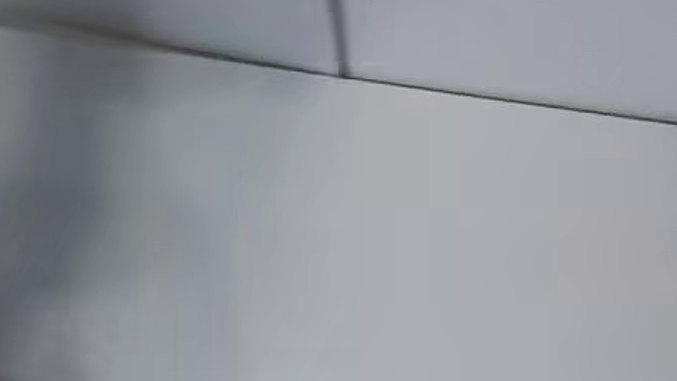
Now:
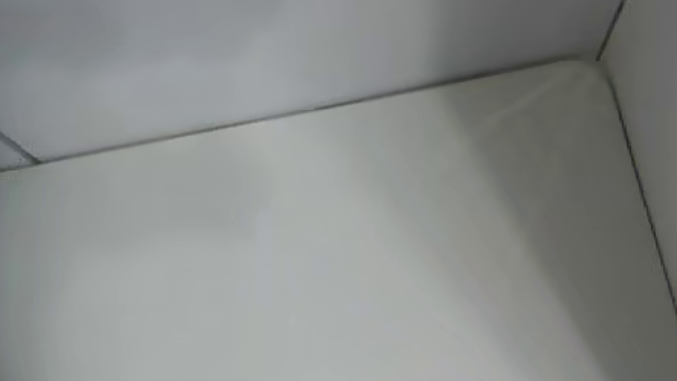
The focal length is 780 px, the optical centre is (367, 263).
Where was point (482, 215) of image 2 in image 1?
out of view
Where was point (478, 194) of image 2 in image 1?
out of view
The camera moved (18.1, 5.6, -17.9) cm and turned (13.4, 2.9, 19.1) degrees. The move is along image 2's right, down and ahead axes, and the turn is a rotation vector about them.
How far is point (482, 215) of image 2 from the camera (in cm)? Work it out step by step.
Match in image 1: out of view, so can't triangulate
Depth: about 57.1 cm
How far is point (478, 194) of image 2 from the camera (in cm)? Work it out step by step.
Match in image 1: out of view, so can't triangulate
Depth: about 57.8 cm
